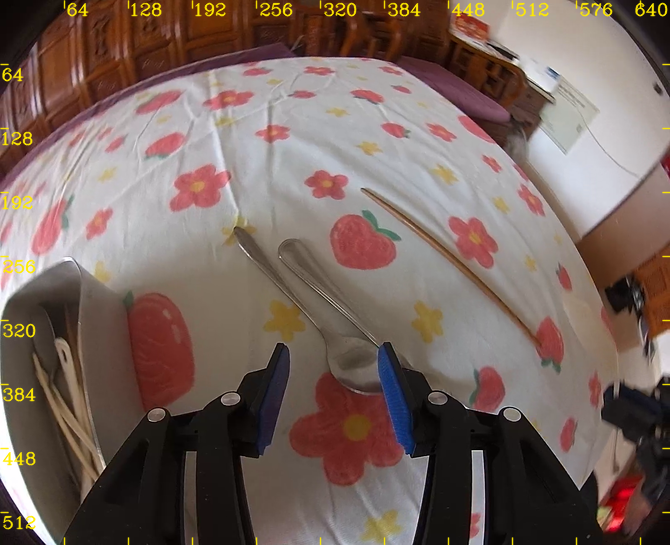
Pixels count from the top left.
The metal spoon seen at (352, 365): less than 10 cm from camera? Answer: No.
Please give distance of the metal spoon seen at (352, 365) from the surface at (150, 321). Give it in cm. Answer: 13.1
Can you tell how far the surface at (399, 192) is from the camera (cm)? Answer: 21.0
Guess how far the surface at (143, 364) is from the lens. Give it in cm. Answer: 12.2
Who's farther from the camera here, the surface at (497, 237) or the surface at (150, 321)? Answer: surface at (497, 237)
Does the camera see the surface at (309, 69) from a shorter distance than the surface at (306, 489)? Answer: No.
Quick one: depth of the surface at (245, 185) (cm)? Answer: 18.9
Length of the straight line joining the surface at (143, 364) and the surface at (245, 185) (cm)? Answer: 15.4
